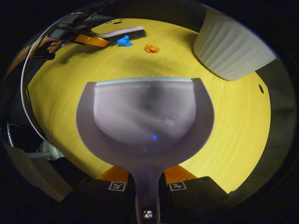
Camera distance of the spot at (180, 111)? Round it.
~16 cm.

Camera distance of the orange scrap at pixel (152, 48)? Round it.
~21 cm.

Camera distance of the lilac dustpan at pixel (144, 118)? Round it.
~16 cm.

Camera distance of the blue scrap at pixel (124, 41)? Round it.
~22 cm.

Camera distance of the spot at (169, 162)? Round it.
~11 cm.

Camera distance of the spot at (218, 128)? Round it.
~18 cm.

